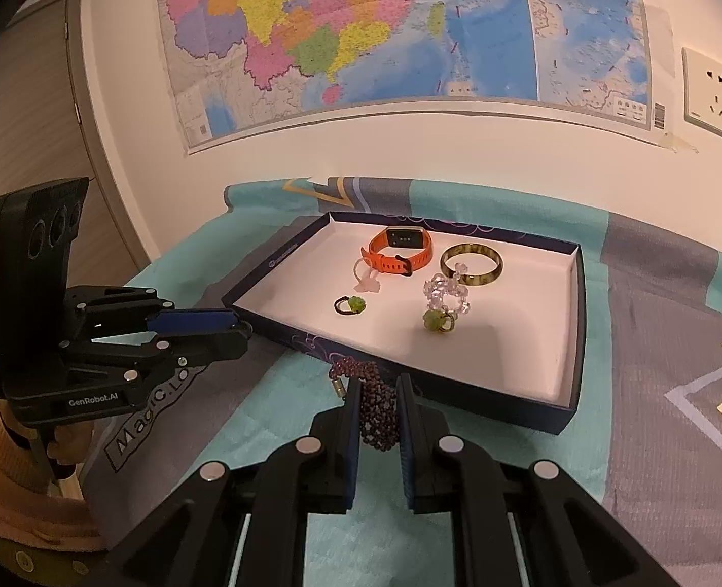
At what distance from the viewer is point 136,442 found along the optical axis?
19.4 cm

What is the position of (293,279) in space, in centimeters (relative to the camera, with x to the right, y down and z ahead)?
(-7.4, -1.6, 33.3)

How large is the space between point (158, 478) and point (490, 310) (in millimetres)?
302

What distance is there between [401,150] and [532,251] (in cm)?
22.1

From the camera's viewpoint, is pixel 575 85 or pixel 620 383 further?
pixel 575 85

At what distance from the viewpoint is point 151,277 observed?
17.06 inches

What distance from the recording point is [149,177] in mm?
893

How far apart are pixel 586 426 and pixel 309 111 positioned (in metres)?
0.512

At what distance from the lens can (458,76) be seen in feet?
0.928

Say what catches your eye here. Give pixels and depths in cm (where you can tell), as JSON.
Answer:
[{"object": "shallow dark blue tray", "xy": [575, 309], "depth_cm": 20.8}, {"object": "clear bead bracelet", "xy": [445, 289]}, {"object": "map", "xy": [400, 30]}, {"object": "purple bead bracelet", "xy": [377, 416]}, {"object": "brown bangle", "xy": [472, 264]}, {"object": "orange watch band", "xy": [400, 251]}]

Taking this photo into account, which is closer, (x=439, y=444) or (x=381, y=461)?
(x=439, y=444)

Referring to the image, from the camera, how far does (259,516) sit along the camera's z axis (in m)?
0.052

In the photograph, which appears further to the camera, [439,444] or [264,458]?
[264,458]

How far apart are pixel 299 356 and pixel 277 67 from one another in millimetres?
452

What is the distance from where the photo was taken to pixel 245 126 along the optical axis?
511 millimetres

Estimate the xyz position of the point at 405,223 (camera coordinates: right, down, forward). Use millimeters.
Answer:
(49, -79, 341)

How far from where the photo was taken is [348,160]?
1.447 feet

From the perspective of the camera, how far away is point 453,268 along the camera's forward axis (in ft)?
0.965
